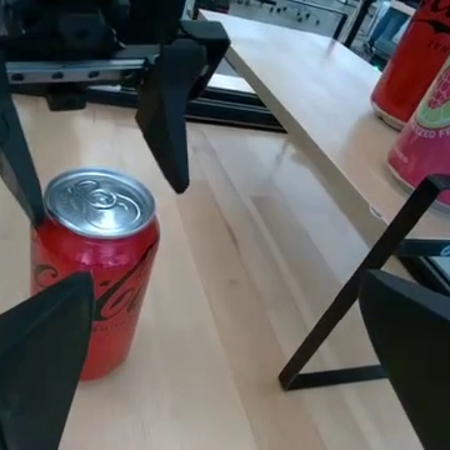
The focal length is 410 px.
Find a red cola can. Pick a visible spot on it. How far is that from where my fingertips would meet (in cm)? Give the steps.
Where the fingertips would meet: at (227, 293), depth ≈ 10.9 cm
Red cola can: at (96, 235), depth ≈ 17.9 cm
Forward = object depth - fingertip depth = 17.9 - 10.9 = 7.0 cm
Right of the fingertips ≈ -5.0 cm
Down from the fingertips ≈ -1.3 cm
Total distance = √(forward² + right² + down²) = √(7.0² + (-5.0)² + (-1.3)²) = 8.7 cm
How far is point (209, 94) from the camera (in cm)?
61.0
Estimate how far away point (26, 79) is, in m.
0.197
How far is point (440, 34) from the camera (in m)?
0.282
